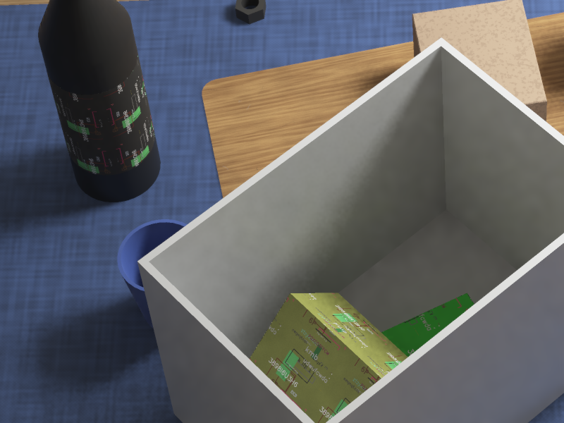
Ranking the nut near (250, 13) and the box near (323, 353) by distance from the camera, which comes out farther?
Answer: The nut.
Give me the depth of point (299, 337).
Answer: 1.67 metres.
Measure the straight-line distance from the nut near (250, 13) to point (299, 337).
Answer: 0.41 metres.
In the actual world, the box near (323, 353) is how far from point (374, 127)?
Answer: 0.18 metres.
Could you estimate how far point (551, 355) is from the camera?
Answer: 1.67 metres.
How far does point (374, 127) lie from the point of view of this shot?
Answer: 1.67 metres.
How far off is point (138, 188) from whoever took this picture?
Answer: 1.87 metres.
